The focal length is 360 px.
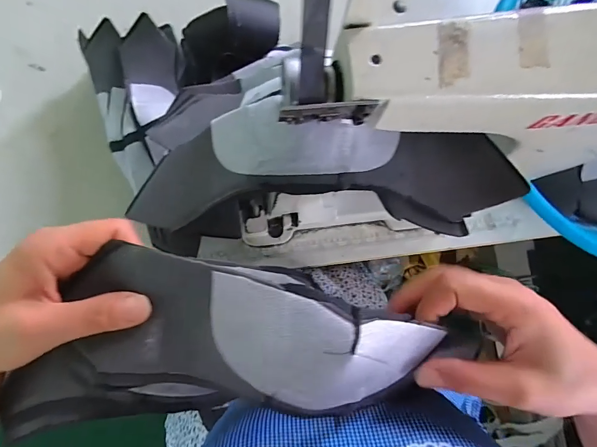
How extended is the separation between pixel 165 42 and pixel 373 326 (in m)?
0.492

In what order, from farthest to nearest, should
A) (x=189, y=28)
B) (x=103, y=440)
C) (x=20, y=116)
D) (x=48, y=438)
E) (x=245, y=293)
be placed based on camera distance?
(x=103, y=440) → (x=48, y=438) → (x=20, y=116) → (x=189, y=28) → (x=245, y=293)

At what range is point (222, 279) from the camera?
199 millimetres

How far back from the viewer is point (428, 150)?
27.8 centimetres

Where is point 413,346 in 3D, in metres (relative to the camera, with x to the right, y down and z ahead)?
(0.073, 0.079, 0.230)

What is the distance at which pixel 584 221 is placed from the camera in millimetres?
643

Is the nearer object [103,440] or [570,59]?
[570,59]

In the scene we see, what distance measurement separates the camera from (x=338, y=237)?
2.007ft

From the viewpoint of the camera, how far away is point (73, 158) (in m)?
0.591

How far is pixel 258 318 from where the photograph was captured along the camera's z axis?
198 mm

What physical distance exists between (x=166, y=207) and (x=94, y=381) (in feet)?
0.472

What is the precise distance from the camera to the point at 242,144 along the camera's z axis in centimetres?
26.9

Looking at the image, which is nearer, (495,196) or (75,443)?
(495,196)

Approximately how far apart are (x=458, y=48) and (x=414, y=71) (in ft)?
0.109

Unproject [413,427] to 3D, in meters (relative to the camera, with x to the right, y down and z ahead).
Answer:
(0.077, 0.137, 0.242)

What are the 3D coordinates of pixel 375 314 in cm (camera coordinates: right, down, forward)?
(4.3, 5.2, 20.4)

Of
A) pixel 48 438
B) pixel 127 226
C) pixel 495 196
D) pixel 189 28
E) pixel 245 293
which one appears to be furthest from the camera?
pixel 48 438

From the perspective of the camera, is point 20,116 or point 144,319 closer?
point 144,319

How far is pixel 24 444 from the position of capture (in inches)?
53.73

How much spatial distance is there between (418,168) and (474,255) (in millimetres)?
1225

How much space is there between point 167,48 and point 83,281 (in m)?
0.406

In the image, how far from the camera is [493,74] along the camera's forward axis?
22.4 cm

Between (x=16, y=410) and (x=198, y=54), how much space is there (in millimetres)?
456
